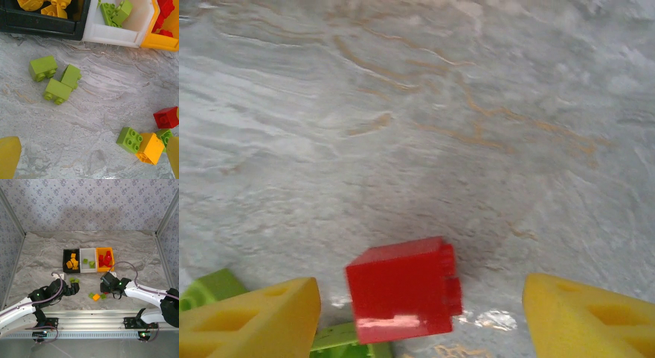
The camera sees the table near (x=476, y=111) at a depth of 13.9 cm.
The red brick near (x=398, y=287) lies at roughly 11.3 cm from the camera.
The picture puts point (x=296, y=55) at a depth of 15.1 cm.
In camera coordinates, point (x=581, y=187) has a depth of 13.3 cm.
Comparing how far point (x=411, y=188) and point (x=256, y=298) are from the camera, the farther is point (x=411, y=188).
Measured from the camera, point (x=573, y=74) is 13.3 cm away.
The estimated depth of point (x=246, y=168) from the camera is 15.5 cm.
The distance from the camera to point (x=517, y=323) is 13.7 cm.
